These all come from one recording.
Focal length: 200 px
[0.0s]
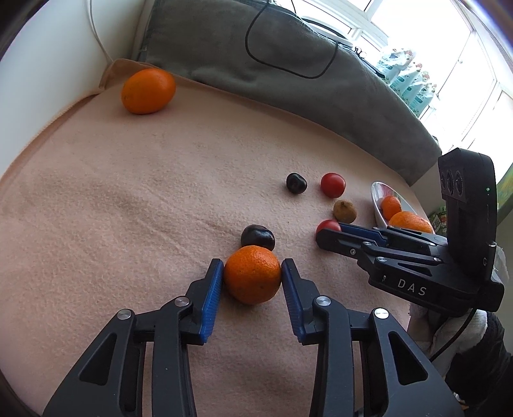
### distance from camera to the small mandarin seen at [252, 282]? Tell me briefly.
The small mandarin seen at [252, 282] sits about 10.4 cm away.

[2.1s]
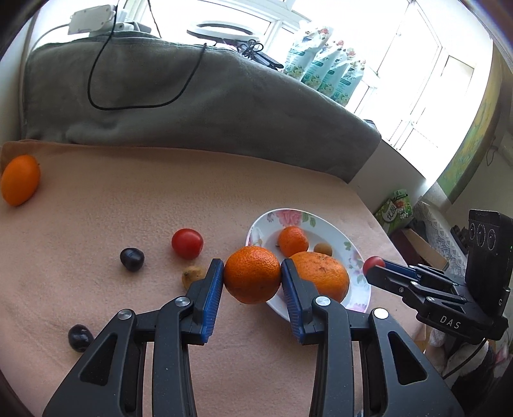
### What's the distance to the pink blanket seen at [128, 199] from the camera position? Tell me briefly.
Estimated at 21.8 cm.

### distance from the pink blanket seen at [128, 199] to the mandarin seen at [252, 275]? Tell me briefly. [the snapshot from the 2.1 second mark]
The distance is about 20.3 cm.

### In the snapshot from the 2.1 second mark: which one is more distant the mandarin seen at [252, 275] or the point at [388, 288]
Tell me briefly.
The farther one is the point at [388, 288].

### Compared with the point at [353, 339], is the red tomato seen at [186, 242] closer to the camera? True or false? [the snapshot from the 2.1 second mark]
false

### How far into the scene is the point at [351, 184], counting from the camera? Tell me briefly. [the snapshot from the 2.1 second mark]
Roughly 57.4 cm from the viewpoint.

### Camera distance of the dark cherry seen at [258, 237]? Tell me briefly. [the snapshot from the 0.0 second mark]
The camera is 13.7 cm from the dark cherry seen at [258, 237].

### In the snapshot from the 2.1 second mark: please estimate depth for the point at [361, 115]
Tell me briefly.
The depth is 127.3 cm.

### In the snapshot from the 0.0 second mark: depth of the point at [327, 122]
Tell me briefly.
35.7 cm or so.

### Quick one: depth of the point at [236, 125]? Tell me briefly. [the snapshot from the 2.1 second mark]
31.0 cm from the camera.

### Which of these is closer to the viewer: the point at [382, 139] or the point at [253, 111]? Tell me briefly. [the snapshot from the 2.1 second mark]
The point at [253, 111].

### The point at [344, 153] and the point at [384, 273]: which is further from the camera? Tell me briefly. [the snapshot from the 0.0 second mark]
The more distant is the point at [344, 153].

